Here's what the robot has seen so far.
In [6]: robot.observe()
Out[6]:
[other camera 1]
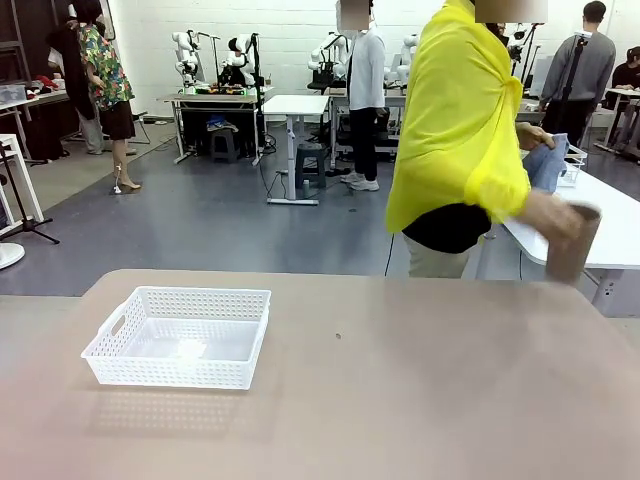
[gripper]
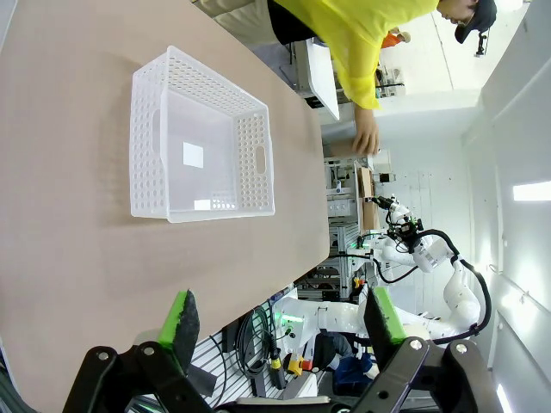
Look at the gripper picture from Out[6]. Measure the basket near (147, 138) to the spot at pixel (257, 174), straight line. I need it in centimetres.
27.8
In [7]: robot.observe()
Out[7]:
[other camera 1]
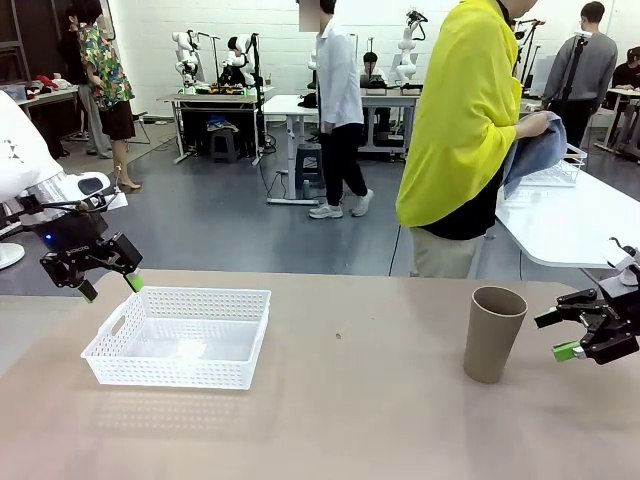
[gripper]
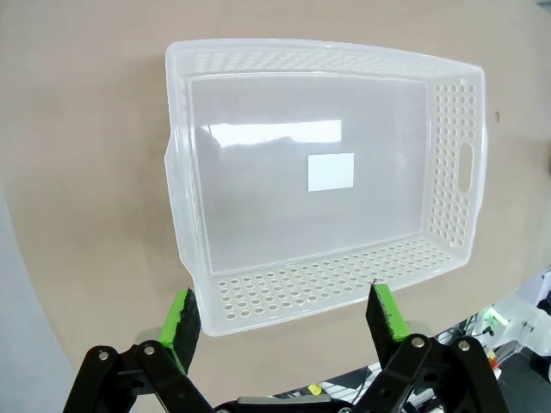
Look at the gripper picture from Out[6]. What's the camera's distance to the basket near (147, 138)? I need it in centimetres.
33.7
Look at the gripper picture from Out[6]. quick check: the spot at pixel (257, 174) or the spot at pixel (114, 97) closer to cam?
spot at pixel (114, 97)
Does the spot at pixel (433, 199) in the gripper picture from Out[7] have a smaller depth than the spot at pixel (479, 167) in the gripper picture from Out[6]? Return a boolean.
true
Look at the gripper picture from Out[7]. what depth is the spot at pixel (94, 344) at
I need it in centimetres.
28.2
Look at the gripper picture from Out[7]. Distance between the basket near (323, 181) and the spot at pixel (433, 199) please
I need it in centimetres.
14.8
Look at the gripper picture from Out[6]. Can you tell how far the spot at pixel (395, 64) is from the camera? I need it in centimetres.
408.2
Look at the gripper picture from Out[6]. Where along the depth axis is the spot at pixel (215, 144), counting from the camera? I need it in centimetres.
54.2
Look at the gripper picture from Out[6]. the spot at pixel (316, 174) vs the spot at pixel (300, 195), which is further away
spot at pixel (316, 174)
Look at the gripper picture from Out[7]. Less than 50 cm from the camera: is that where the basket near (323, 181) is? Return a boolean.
true
